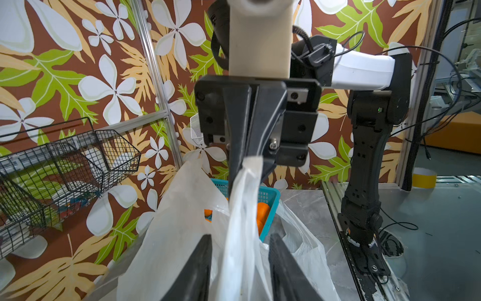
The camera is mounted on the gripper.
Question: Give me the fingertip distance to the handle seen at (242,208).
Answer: About 3.2 cm straight-line.

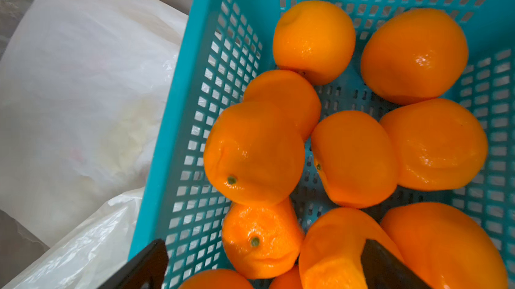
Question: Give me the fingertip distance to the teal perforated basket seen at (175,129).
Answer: About 9.0 cm straight-line.

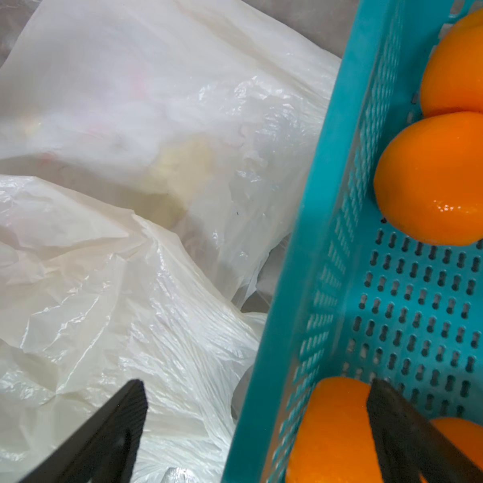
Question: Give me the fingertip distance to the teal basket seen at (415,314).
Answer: About 13.7 cm straight-line.

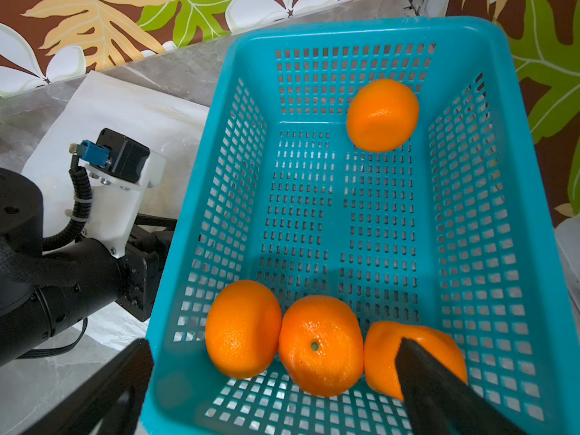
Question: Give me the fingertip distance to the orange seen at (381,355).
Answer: About 13.3 cm straight-line.

